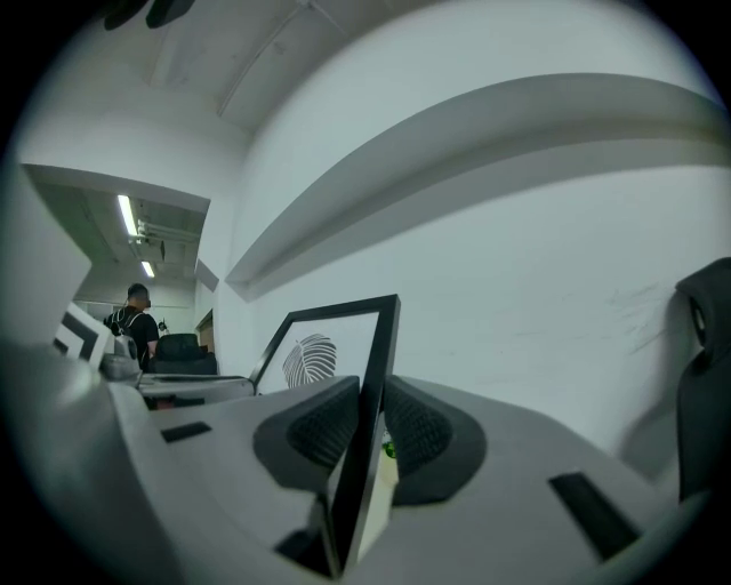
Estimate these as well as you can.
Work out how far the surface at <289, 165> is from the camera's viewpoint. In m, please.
around 0.494m
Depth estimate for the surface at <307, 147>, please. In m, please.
around 0.437m
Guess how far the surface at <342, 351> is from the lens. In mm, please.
around 137mm
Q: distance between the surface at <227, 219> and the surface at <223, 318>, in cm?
around 71.2cm
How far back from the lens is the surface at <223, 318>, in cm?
around 89.1cm
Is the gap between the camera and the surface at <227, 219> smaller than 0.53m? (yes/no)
no
